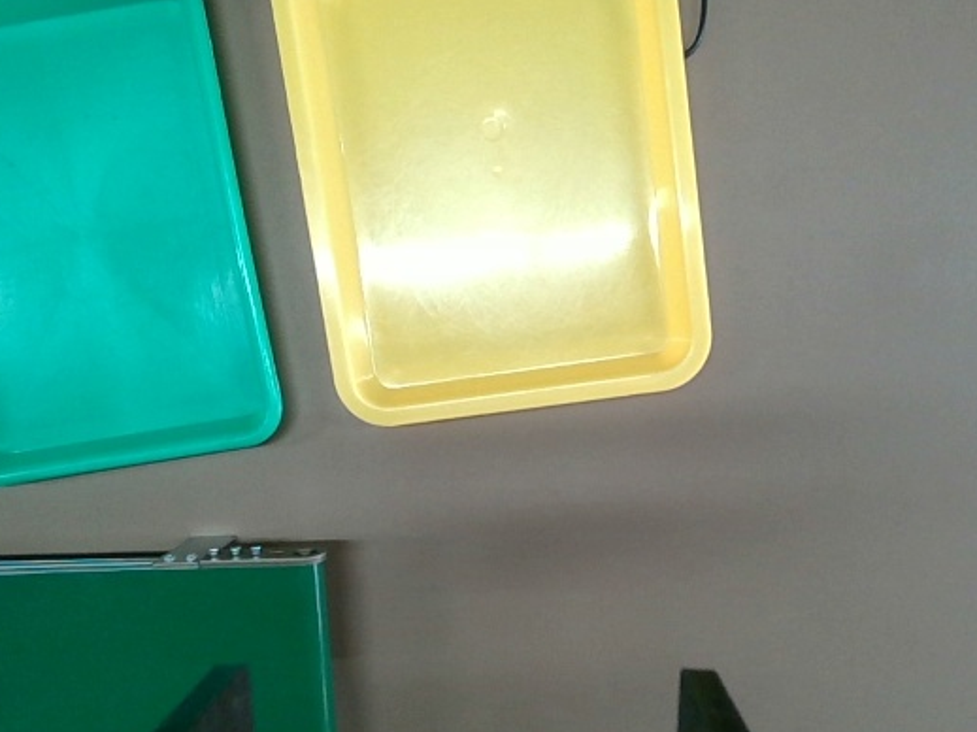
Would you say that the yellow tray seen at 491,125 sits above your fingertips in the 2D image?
yes
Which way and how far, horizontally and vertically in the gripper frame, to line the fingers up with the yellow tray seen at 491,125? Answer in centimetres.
0.6 cm to the left, 22.5 cm up
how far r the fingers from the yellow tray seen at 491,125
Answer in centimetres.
43.7 cm
